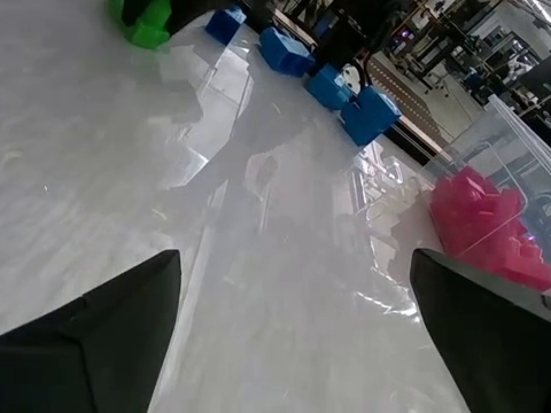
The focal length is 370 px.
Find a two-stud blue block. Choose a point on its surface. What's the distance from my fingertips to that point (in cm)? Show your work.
Where the fingertips would meet: pixel (296, 272), depth ≈ 10.9 cm
Two-stud blue block: pixel (370, 114), depth ≈ 49.0 cm
Forward = object depth − fingertip depth = 49.0 − 10.9 = 38.1 cm
Right of the fingertips ≈ 13.5 cm
Down from the fingertips ≈ -14.2 cm
Straight-line distance = √(forward² + right² + down²) = √(38.1² + 13.5² + (-14.2)²) = 42.8 cm
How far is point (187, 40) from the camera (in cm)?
40.6
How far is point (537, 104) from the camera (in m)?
3.44
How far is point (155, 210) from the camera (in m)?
0.24
